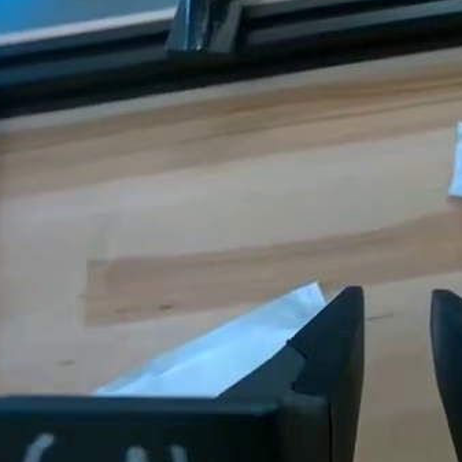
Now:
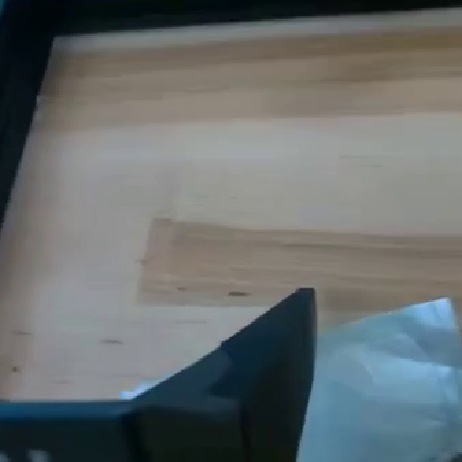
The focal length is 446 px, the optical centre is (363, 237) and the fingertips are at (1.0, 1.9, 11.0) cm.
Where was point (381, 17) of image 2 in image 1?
[247, 83]
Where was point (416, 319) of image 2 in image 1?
[297, 300]
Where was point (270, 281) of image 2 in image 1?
[190, 293]
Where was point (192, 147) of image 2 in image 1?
[113, 201]
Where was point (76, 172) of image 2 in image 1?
[13, 234]
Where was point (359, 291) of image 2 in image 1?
[258, 288]
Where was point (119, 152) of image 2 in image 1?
[51, 213]
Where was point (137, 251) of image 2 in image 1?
[78, 289]
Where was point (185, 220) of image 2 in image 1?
[115, 258]
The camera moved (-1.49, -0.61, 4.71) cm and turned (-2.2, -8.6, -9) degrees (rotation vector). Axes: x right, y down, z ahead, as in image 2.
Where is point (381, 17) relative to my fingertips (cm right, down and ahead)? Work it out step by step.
Match in image 1: (247, 83)
Lens distortion: small
Without the rotation = (247, 83) rotated by (2.2, 8.6, 9) degrees = (341, 56)
Parallax in x = 341 - 381 = -40 px
Pixels from centre = 341 - 363 = -22 px
Depth = (focal length · move right - pixels from centre · move ahead) / parallax = (446 · (-1.49) - (-22) · 4.71) / (-40) = (-664.54 - (-103.62)) / (-40) = -560.92 / (-40) = 14.0 cm
Right of the camera = (x - centre x) · depth / focal length = (381 - 363) · 14.0 / 446 = 0.6 cm
Down from the camera = (y - centre y) · depth / focal length = (17 - 237) · 14.0 / 446 = -6.9 cm
From the fingertips = (right, down, depth) - fingertips = (0.6, -6.9, 14.0) - (1.0, 1.9, 11.0) = (-0.4, -8.8, 3.0) cm
Between the fingers? no
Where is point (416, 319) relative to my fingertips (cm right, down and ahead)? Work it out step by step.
Match in image 1: (297, 300)
Lens distortion: small
Without the rotation = (297, 300) rotated by (2.2, 8.6, 9) degrees = (357, 276)
Parallax in x = 357 - 416 = -59 px
Pixels from centre = 357 - 363 = -6 px
Depth = (focal length · move right - pixels from centre · move ahead) / parallax = (446 · (-1.49) - (-6) · 4.71) / (-59) = (-664.54 - (-28.26)) / (-59) = -636.28 / (-59) = 10.8 cm
Right of the camera = (x - centre x) · depth / focal length = (416 - 363) · 10.8 / 446 = 1.3 cm
Down from the camera = (y - centre y) · depth / focal length = (319 - 237) · 10.8 / 446 = 2.0 cm
From the fingertips = (right, down, depth) - fingertips = (1.3, 2.0, 10.8) - (1.0, 1.9, 11.0) = (0.3, 0.1, -0.2) cm
Between the fingers? yes
